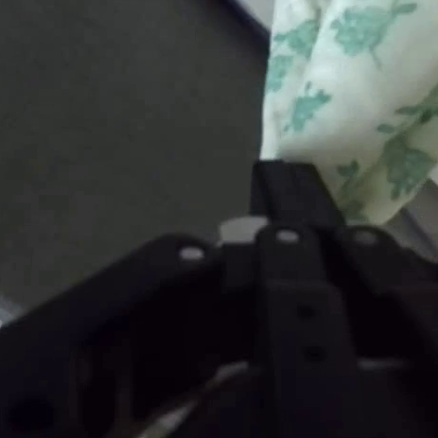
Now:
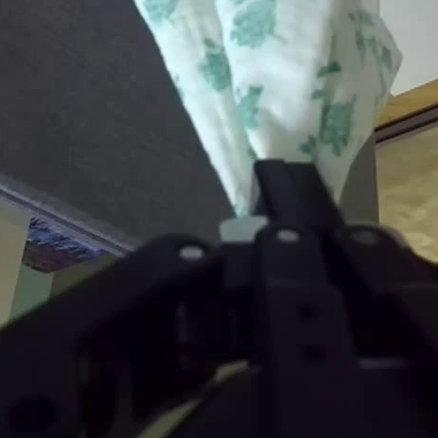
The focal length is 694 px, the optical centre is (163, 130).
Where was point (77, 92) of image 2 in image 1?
hidden
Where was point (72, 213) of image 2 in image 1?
hidden
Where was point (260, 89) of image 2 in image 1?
moved
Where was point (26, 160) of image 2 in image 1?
hidden
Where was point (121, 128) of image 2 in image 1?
hidden
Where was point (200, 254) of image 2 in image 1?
on the gripper
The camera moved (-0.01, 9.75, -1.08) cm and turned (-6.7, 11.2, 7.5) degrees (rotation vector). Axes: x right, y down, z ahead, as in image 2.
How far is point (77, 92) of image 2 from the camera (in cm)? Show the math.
In image 1: hidden, so can't triangulate
Depth ≈ 63.1 cm
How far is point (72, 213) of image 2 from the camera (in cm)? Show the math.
In image 1: hidden, so can't triangulate
Depth ≈ 58.4 cm
